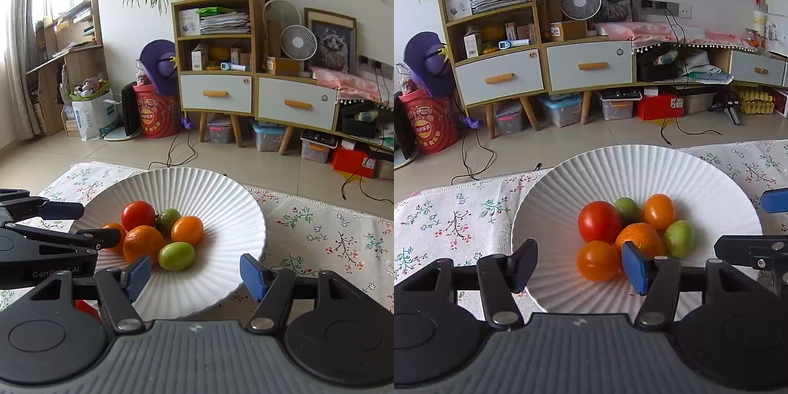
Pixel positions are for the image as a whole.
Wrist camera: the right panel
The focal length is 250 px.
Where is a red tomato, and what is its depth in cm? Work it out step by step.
Location: (599, 221)
Edge pixels: (577, 220), (621, 223)
Size in pixels = √((621 − 577)² + (223 − 220)²) = 44 px
True size ≈ 3.4 cm
Depth = focal length × true size / size in pixels = 250 × 3.4 / 44 = 19.3 cm
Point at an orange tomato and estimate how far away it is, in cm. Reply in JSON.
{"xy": [659, 211], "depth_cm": 20.3}
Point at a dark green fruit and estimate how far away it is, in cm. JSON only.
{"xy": [628, 207], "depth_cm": 21.5}
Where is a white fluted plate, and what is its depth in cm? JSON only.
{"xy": [704, 174], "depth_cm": 22.7}
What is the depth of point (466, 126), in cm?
114.6
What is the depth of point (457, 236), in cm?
24.4
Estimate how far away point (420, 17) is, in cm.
80.8
